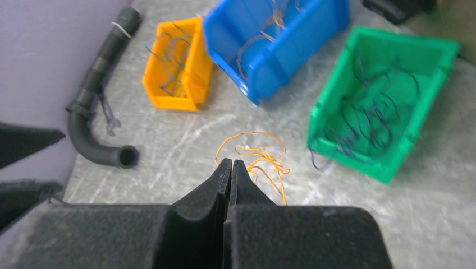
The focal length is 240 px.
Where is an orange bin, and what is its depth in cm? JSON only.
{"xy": [175, 85], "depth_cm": 56.6}
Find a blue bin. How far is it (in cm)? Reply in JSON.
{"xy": [273, 59], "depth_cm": 36.4}
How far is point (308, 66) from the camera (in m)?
0.437
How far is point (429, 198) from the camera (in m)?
0.316
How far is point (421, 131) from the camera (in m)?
0.337
